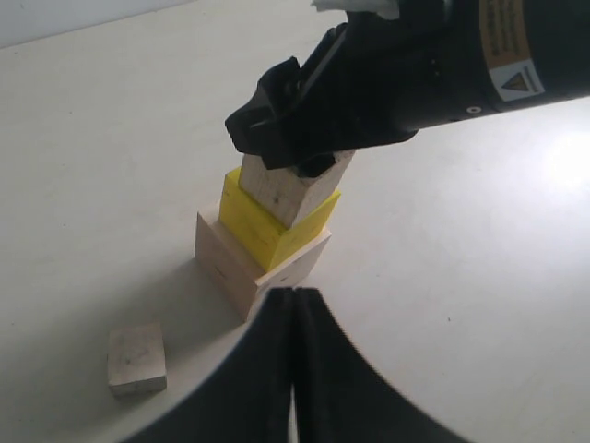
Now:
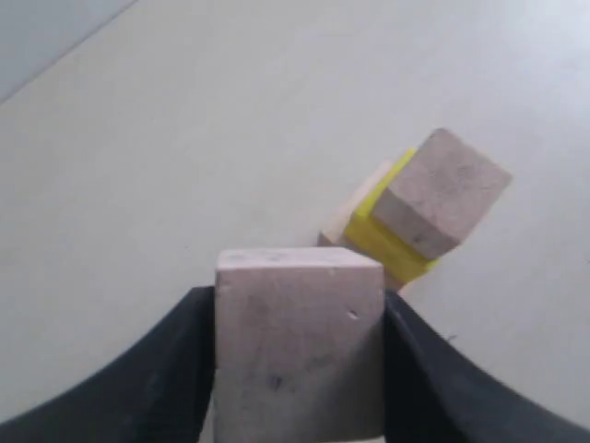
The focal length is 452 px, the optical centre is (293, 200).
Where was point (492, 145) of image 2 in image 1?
[380, 208]
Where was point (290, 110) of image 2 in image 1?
[209, 139]
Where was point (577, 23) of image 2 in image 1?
[463, 137]
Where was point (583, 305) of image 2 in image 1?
[438, 361]
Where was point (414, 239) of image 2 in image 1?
[272, 198]
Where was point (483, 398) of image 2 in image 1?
on the gripper
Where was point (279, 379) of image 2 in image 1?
on the gripper
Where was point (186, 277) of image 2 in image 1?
[54, 255]
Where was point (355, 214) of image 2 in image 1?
[229, 181]
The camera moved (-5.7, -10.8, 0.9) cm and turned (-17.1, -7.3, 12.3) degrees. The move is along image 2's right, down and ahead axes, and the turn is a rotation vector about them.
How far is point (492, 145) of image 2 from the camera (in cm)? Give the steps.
In image 1: (380, 208)
Lens distortion: small
Corrected for the turn = (380, 208) rotated by (17.1, 7.3, -12.3) degrees = (432, 41)
Disparity in y = 41 - 145 = -104 px
Pixels from centre = 41 - 200 = -159 px
Depth = (focal length · move down - pixels from centre · move ahead) / disparity = (452 · (-10.8) - (-159) · 0.9) / (-104) = (-4881.6 - (-143.1)) / (-104) = -4738.5 / (-104) = 45.6 cm
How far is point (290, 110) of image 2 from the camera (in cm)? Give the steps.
In image 1: (209, 139)
Lens distortion: small
Corrected for the turn = (209, 139) rotated by (17.1, 7.3, -12.3) degrees = (236, 10)
Disparity in y = 10 - 110 = -100 px
Pixels from centre = 10 - 200 = -190 px
Depth = (focal length · move down - pixels from centre · move ahead) / disparity = (452 · (-10.8) - (-190) · 0.9) / (-100) = (-4881.6 - (-171)) / (-100) = -4710.6 / (-100) = 47.1 cm
